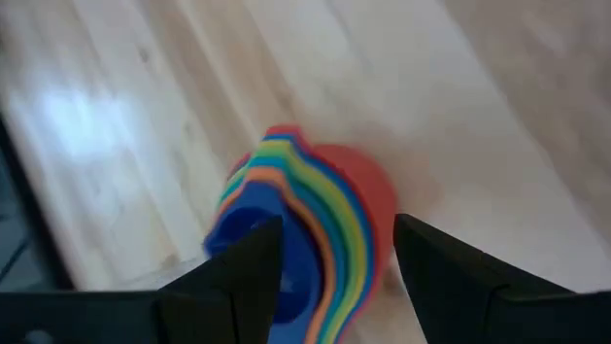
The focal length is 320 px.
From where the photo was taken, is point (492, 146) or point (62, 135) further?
point (62, 135)

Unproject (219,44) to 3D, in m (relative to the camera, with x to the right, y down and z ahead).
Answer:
(-0.058, -0.086, 0.213)

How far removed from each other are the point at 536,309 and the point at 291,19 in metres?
0.178

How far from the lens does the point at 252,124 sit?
0.208 meters

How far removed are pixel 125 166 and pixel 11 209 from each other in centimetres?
25.8

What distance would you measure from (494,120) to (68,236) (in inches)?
17.85

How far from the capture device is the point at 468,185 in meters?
0.147

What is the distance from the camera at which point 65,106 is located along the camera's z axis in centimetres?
33.5

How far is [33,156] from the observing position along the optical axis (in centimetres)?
39.5

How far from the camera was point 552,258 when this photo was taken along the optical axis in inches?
5.28

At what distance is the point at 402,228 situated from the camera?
0.096 m

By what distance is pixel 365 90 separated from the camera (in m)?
0.165

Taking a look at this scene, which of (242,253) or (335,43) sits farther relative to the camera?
(335,43)

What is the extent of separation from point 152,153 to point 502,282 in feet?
0.889

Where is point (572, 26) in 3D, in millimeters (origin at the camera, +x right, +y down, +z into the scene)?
(103, -56, 120)

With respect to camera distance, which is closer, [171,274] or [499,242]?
[499,242]

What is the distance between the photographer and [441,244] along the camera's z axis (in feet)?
0.259
